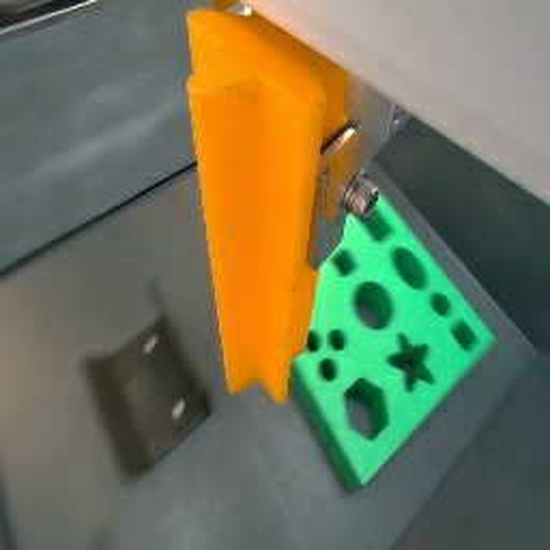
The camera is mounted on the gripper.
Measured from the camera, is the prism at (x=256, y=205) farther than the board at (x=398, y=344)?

No.

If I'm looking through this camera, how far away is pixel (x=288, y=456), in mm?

About 397 mm.

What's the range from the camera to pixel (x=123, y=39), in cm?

About 50.5 cm.

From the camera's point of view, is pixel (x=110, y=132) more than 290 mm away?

Yes.

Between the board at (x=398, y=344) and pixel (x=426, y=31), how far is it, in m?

About 0.383 m.

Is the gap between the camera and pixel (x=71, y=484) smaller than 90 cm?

Yes.

